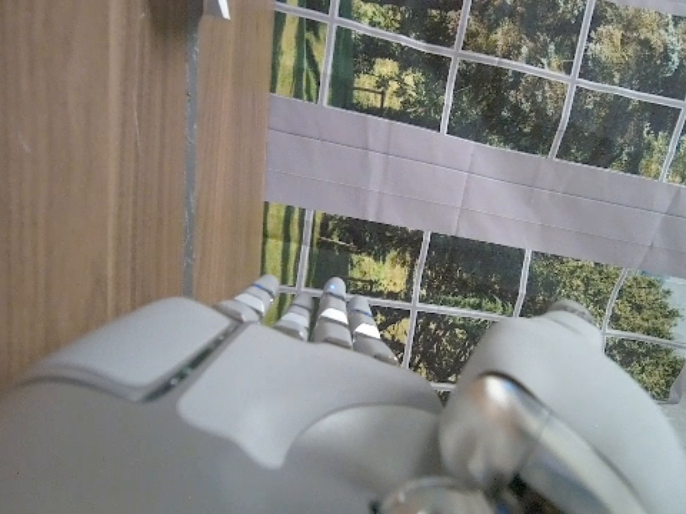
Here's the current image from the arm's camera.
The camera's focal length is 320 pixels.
Prompt: the depth at the spot at (62, 314)?
Response: Around 0.160 m.

Prompt: For this image, is the camera closer to the spot at (593, 47) or not, when compared with the spot at (216, 124)?
Response: No.

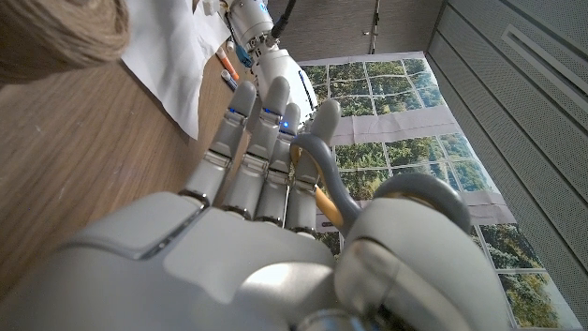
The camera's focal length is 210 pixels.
Prompt: the depth at the spot at (503, 275)?
Response: Around 0.529 m.

Prompt: For this image, is the camera closer to the spot at (110, 195) or not, when compared with the spot at (544, 155)?
Response: Yes.

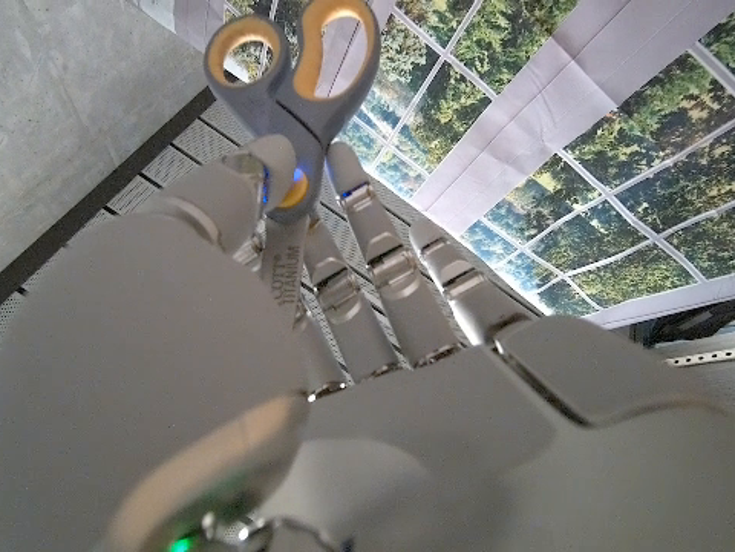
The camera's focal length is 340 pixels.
Prompt: the depth at the spot at (695, 184)?
Response: Around 0.626 m.

Prompt: For this image, is the camera closer to the spot at (642, 331) or not, when compared with the spot at (153, 23)?
Response: No.

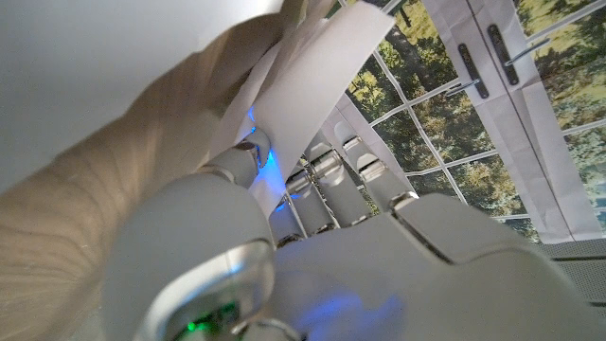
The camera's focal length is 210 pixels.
Prompt: the depth at the spot at (298, 130)?
Response: Around 0.116 m.

Prompt: For this image, is the camera closer to the spot at (411, 175) or not, when compared with the spot at (81, 138)?
Response: No.

